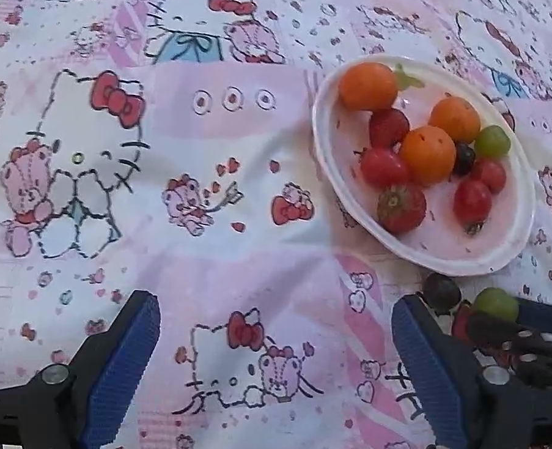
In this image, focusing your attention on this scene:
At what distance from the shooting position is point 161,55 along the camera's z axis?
249mm

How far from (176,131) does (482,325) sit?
0.23 meters

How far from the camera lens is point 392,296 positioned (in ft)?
0.74

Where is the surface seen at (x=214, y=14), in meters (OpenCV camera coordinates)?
(-0.054, -0.183, 0.290)

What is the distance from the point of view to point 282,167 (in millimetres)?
250

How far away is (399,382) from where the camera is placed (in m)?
0.20

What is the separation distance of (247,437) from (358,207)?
0.487ft

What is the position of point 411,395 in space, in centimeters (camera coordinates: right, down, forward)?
(7.9, 10.2, 19.6)

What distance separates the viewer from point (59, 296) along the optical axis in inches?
6.58

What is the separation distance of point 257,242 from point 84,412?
162mm

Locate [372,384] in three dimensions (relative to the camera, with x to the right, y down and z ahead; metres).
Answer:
(0.056, 0.094, 0.202)

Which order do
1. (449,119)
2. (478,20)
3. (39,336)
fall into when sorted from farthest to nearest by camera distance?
(478,20)
(449,119)
(39,336)

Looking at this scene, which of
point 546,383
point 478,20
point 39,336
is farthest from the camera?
point 478,20

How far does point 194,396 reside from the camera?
174 mm

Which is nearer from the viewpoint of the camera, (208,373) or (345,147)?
(208,373)

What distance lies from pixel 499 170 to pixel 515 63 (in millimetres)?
186

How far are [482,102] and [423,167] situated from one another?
0.12 m

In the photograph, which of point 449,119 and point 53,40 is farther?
point 449,119

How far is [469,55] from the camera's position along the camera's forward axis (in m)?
0.34

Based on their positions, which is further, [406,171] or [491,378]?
[406,171]

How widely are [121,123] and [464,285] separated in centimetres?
25.5

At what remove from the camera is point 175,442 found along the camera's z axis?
165 millimetres

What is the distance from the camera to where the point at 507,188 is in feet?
0.90
